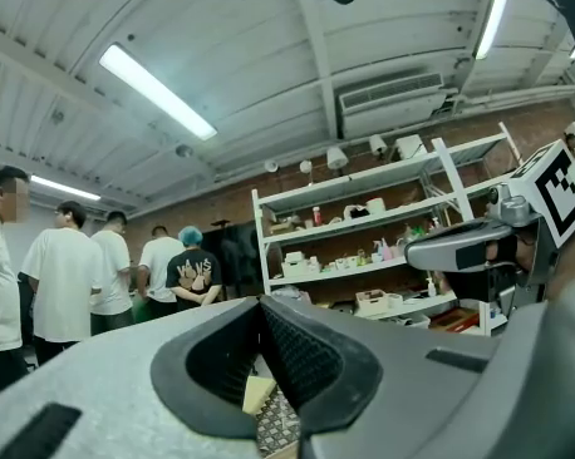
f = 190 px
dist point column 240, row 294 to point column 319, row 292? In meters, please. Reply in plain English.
About 0.94 meters apart.
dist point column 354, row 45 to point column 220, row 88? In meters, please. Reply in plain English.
About 1.36 meters apart.
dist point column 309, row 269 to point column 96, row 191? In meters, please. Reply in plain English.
About 3.65 meters apart.
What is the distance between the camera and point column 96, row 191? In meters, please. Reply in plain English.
About 2.24 meters from the camera.
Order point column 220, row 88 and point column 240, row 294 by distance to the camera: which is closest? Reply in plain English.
Point column 220, row 88 is closest.
